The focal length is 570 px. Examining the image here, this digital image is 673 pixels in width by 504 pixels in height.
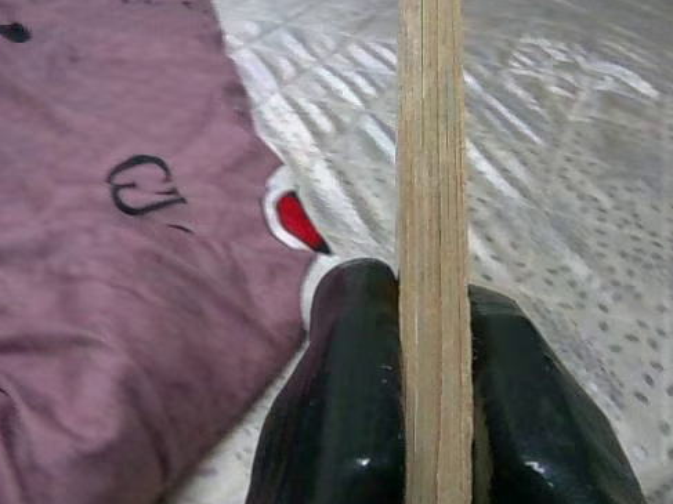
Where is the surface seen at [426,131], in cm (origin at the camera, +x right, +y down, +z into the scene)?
(1.3, -1.8, 8.4)

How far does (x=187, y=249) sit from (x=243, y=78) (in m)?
0.348

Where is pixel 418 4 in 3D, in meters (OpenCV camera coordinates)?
(0.013, -0.040, 0.091)

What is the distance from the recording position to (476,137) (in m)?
0.530

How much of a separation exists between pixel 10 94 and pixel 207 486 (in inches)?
15.86

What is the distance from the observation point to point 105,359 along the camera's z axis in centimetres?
22.4

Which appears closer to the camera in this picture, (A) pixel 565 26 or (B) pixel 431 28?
(B) pixel 431 28

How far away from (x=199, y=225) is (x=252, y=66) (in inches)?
12.98

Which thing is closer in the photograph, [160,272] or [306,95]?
[160,272]

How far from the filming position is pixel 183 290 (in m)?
0.273

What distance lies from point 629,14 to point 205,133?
29.98 inches

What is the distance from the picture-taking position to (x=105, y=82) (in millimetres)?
513

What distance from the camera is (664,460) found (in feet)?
0.913

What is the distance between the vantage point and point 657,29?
0.816 meters

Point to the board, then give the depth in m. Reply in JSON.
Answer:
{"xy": [431, 209], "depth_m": 0.078}

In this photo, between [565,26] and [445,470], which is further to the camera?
[565,26]

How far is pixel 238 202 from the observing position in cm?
37.4

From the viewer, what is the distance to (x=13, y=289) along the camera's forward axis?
0.856ft
